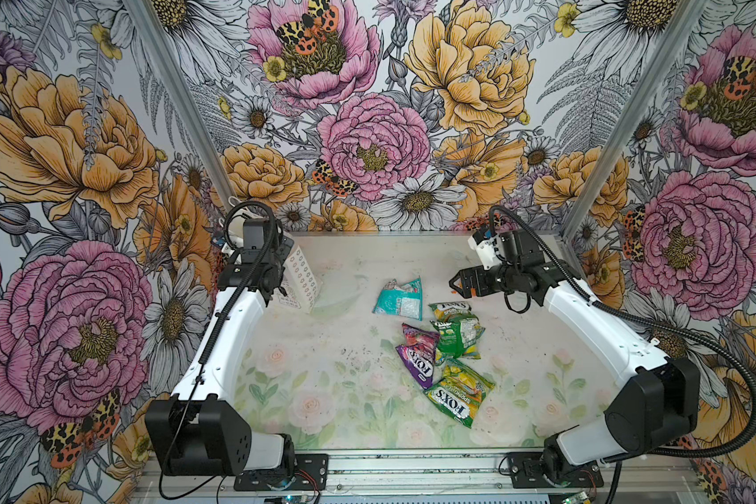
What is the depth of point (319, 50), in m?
0.824
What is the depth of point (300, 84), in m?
0.878
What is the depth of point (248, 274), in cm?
55.1
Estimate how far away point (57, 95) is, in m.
0.565
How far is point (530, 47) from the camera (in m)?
0.822
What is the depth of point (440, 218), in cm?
123.3
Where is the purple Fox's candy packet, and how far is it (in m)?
(419, 348), 0.897 m
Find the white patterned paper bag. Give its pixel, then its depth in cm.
(300, 285), 90.7 cm
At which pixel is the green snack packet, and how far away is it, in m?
(459, 334), 0.866 m
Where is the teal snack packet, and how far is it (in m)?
(395, 298), 0.991 m
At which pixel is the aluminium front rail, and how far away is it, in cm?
(350, 473), 76.9 cm
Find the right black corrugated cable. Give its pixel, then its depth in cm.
(495, 213), 123.3 cm
